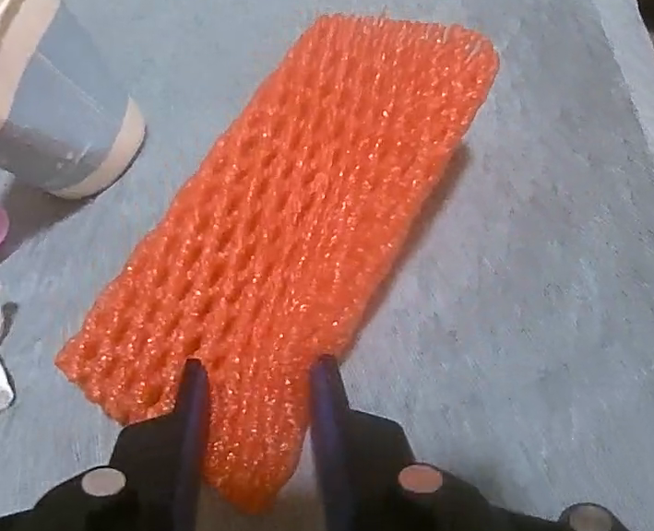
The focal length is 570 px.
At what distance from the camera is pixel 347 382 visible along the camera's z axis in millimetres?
134

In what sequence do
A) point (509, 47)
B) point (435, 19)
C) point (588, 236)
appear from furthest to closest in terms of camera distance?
point (435, 19)
point (509, 47)
point (588, 236)

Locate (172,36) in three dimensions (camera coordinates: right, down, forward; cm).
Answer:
(-7.1, -10.8, 24.4)

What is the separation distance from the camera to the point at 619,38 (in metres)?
0.148

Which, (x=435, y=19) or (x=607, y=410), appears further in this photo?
(x=435, y=19)

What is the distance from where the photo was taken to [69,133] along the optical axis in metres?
0.167

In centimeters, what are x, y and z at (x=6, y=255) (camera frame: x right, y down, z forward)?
(-11.6, -0.2, 18.3)

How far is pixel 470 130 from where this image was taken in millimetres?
170

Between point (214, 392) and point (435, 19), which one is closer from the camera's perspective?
point (214, 392)

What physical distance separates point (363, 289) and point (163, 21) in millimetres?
198

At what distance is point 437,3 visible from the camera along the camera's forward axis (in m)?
0.217

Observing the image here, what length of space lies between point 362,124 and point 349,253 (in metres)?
0.038

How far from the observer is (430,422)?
0.123 meters

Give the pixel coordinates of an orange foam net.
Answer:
(315, 192)

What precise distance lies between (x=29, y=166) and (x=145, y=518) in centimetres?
13.4

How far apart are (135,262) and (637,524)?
0.431ft

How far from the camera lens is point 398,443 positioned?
0.093m

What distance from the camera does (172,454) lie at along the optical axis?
88 millimetres
